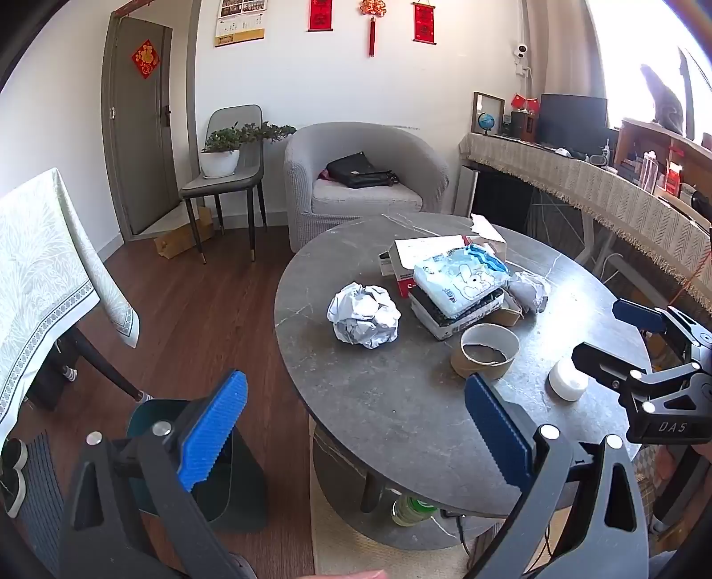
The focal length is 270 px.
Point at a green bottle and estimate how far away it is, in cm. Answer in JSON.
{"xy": [411, 508], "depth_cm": 28.7}
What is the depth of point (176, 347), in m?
0.847
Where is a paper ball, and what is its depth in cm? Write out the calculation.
Pixel: (365, 316)
Endpoints: (327, 310), (398, 321)
Size in the image = sqrt((398 - 327)**2 + (321 - 310)**2) = 72 px
Real size ~ 5.6 cm
Depth = focal length * real size / size in the image = 270 * 5.6 / 72 = 21.0 cm
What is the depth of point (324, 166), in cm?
137.4
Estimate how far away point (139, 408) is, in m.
0.360
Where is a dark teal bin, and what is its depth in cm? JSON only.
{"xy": [222, 468], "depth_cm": 52.7}
